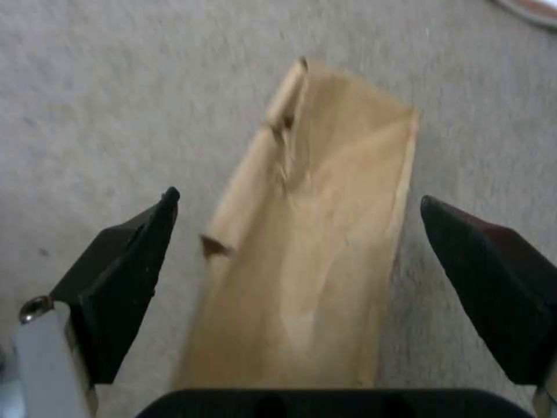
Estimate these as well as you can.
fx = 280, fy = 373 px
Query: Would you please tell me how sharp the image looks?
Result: The image is somewhat soft and blurry.
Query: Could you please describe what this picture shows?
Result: A creased piece of brown paper or thin cardboard lies on a speckled grey surface, between two dark gripper fingers.
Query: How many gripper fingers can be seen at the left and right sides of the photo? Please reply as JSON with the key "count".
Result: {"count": 2}
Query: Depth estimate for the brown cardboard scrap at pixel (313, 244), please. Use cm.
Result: Around 14.6 centimeters
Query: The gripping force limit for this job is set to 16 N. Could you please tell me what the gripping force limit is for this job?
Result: 16 N
